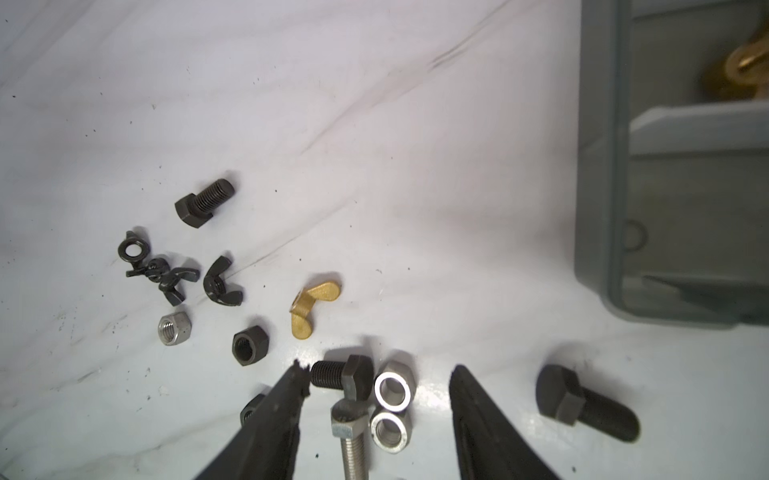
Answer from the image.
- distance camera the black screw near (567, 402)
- 12.7cm
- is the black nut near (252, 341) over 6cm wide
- no
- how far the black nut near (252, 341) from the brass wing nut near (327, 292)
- 6.8cm
